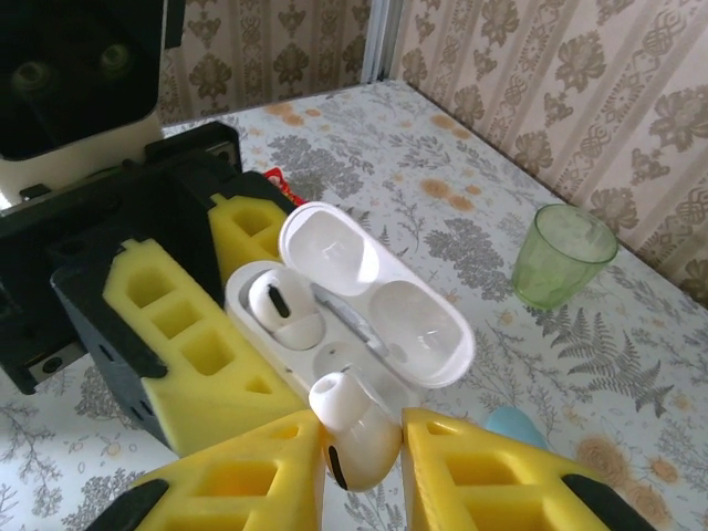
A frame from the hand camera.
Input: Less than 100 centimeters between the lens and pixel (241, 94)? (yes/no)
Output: yes
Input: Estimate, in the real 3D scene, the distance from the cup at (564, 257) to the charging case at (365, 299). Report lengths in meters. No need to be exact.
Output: 0.35 meters
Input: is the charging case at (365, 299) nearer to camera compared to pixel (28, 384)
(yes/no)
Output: yes
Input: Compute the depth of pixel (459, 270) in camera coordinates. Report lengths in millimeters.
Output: 494 millimeters
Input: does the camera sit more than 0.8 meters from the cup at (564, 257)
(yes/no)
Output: no
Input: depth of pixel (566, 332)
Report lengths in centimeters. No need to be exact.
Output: 46 centimeters
